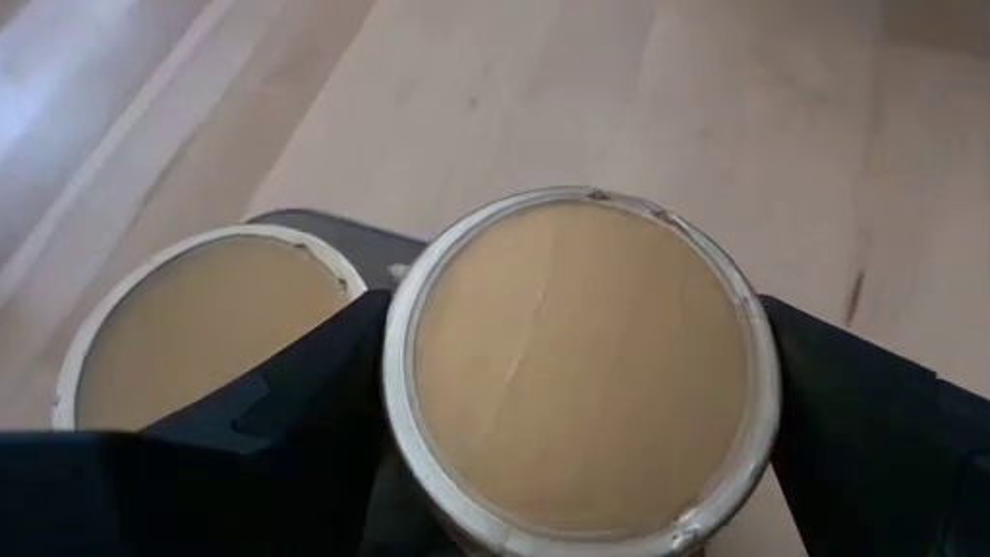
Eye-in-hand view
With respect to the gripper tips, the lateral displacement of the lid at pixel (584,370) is 0.3 cm to the right.
